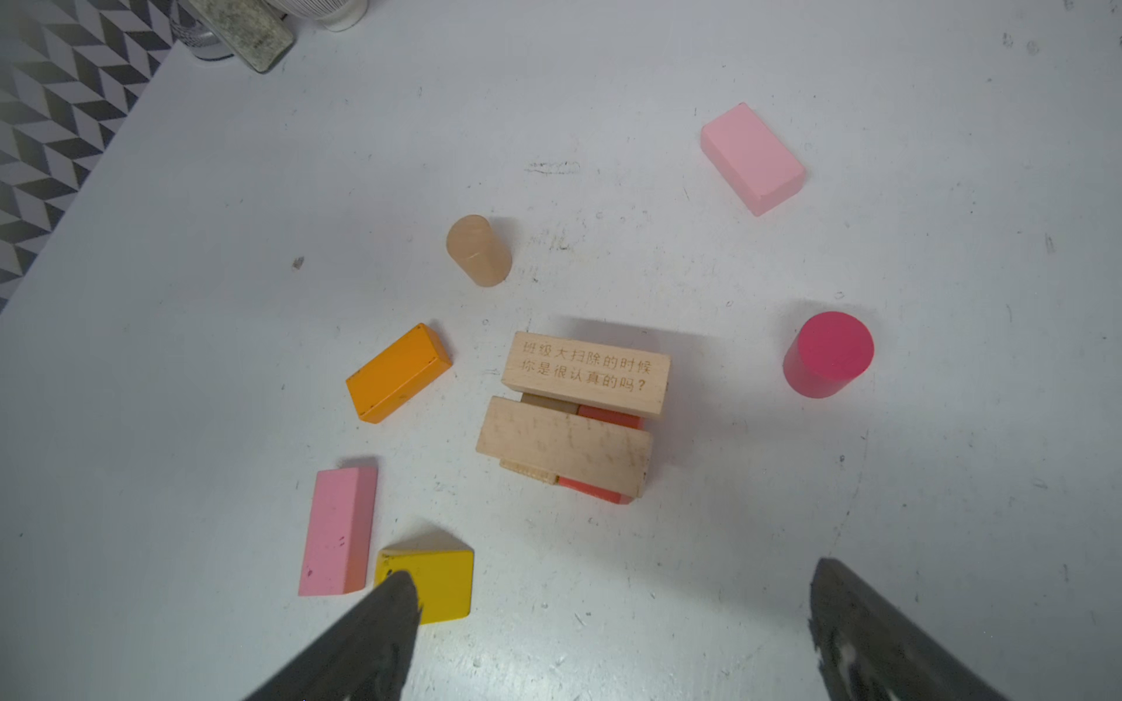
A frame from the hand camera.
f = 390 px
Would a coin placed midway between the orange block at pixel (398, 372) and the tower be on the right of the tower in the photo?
no
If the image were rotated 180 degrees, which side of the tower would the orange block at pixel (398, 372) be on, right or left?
right
